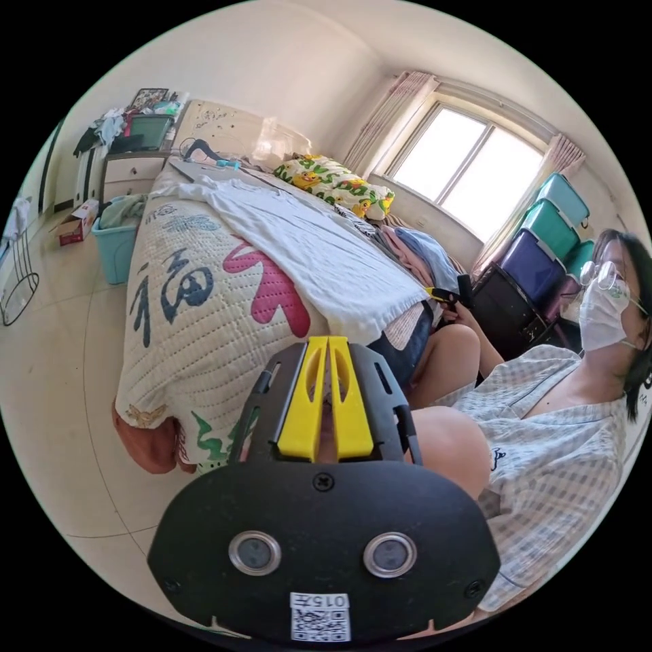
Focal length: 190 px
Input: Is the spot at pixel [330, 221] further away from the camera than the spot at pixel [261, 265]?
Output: Yes.
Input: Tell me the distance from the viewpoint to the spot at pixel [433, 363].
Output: 0.545 m.
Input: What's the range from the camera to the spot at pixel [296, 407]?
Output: 0.076 m.
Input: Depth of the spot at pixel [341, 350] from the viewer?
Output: 0.110 m.
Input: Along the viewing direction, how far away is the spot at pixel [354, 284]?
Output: 0.323 m.
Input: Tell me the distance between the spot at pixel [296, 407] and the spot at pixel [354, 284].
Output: 0.279 m.
